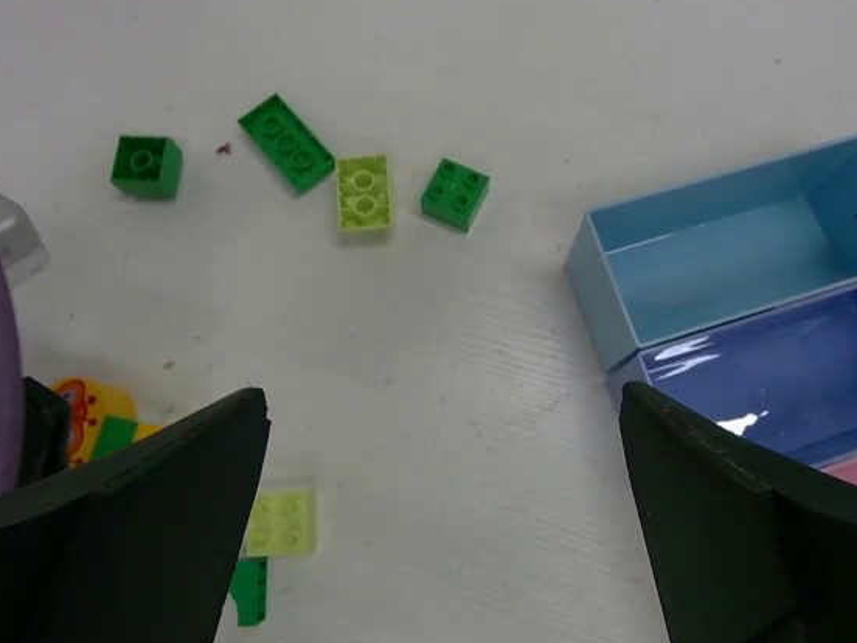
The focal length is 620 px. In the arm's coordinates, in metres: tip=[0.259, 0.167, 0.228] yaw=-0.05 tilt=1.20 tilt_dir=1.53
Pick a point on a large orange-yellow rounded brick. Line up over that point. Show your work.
Large orange-yellow rounded brick: at (93, 399)
Spot straight below the gripper: (462, 470)
Error right in the picture ≈ -0.193 m
Error up in the picture ≈ 0.034 m
Picture right, in the arm's axes = (cos(yaw), sin(yaw)) = (cos(-0.05), sin(-0.05)) = (0.999, -0.050)
Picture up, in the arm's axes = (-sin(yaw), cos(yaw)) = (0.050, 0.999)
Move = error right · picture right + error up · picture up = -0.193 · (0.999, -0.050) + 0.034 · (0.050, 0.999) = (-0.191, 0.044) m
Goal = tip + move = (0.259, 0.167) + (-0.191, 0.044) = (0.068, 0.211) m
Distance to move = √((-0.191)² + 0.044²) = 0.196 m
Lined up before the move (within 0.02 m)? 0.196 ≥ 0.02, so no
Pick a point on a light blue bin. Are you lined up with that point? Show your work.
Light blue bin: at (666, 266)
Spot straight below the gripper: (462, 470)
Error right in the picture ≈ 0.123 m
Error up in the picture ≈ 0.117 m
Picture right, in the arm's axes = (cos(yaw), sin(yaw)) = (cos(-0.05), sin(-0.05)) = (0.999, -0.050)
Picture up, in the arm's axes = (-sin(yaw), cos(yaw)) = (0.050, 0.999)
Move = error right · picture right + error up · picture up = 0.123 · (0.999, -0.050) + 0.117 · (0.050, 0.999) = (0.129, 0.111) m
Goal = tip + move = (0.259, 0.167) + (0.129, 0.111) = (0.388, 0.278) m
Distance to move = √(0.129² + 0.111²) = 0.170 m
Lined up (within 0.02 m)? 0.170 ≥ 0.02, so no
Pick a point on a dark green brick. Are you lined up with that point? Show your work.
Dark green brick: at (272, 126)
Spot straight below the gripper: (462, 470)
Error right in the picture ≈ -0.119 m
Error up in the picture ≈ 0.211 m
Picture right, in the arm's axes = (cos(yaw), sin(yaw)) = (cos(-0.05), sin(-0.05)) = (0.999, -0.050)
Picture up, in the arm's axes = (-sin(yaw), cos(yaw)) = (0.050, 0.999)
Move = error right · picture right + error up · picture up = -0.119 · (0.999, -0.050) + 0.211 · (0.050, 0.999) = (-0.108, 0.217) m
Goal = tip + move = (0.259, 0.167) + (-0.108, 0.217) = (0.151, 0.384) m
Distance to move = √((-0.108)² + 0.217²) = 0.242 m
Lined up (within 0.02 m)? 0.242 ≥ 0.02, so no
